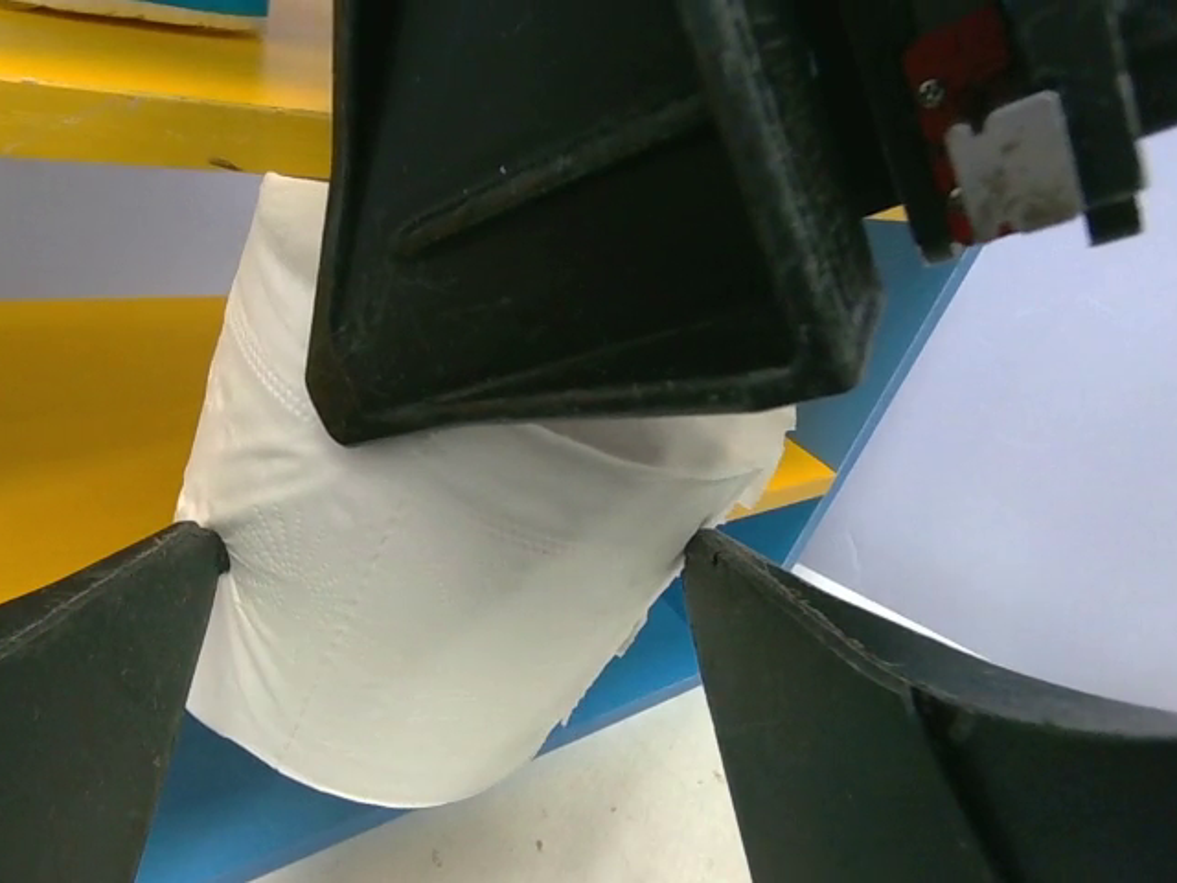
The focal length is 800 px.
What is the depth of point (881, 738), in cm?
7.5
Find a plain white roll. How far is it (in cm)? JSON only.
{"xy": [457, 556], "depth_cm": 12.8}
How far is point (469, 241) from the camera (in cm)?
8.5
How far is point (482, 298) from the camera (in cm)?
8.8
